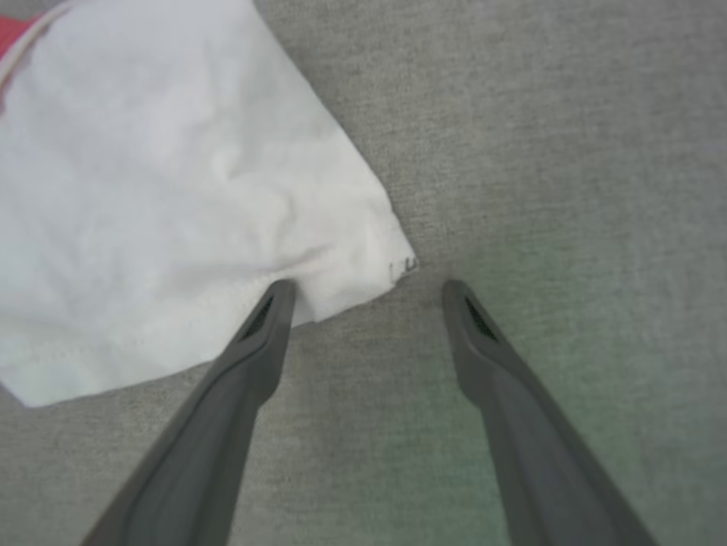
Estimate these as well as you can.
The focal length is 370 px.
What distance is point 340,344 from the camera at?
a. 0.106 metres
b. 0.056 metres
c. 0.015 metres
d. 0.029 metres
a
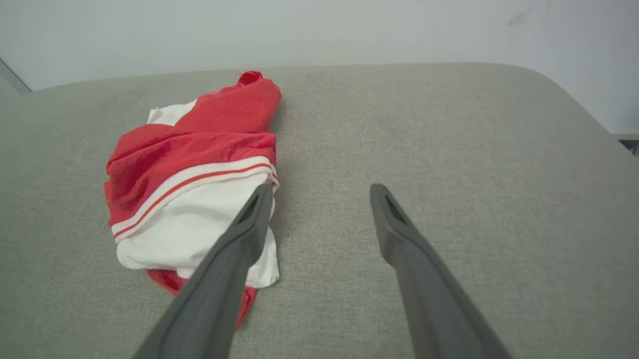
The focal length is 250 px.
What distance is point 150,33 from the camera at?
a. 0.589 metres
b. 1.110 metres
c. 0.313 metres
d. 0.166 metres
a
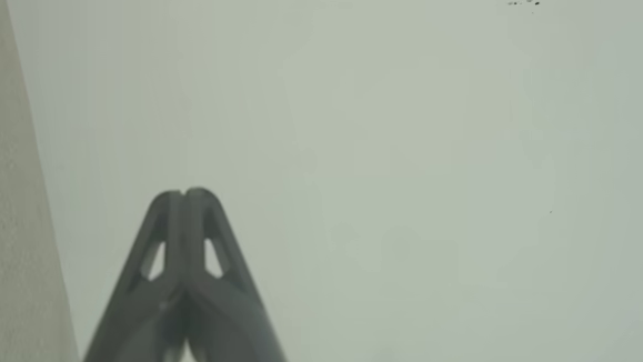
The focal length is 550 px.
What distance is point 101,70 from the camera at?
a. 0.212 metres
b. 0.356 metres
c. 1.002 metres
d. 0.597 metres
d
